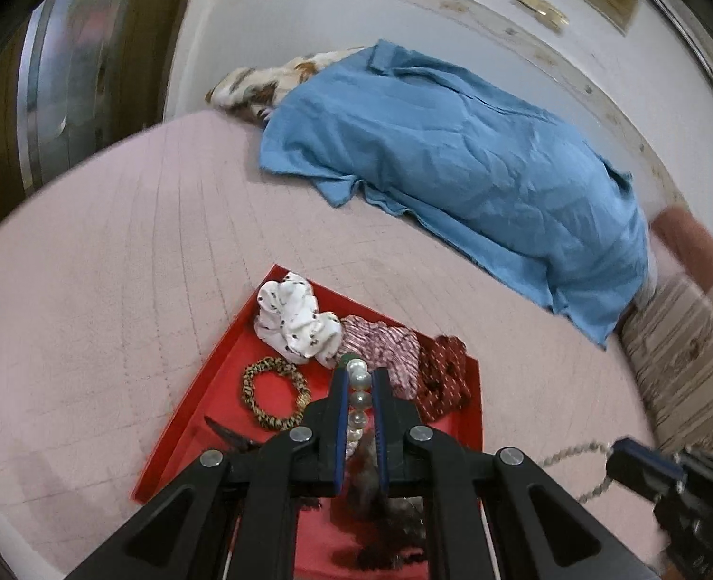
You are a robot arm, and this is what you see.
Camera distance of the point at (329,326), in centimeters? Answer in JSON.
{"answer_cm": 22.0}
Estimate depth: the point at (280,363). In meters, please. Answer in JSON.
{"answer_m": 0.227}
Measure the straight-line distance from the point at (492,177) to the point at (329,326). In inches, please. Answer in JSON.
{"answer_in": 17.5}
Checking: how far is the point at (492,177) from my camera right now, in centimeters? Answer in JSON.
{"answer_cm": 47.7}
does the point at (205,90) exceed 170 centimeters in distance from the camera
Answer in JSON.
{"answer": false}
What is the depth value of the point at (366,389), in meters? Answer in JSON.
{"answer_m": 0.121}
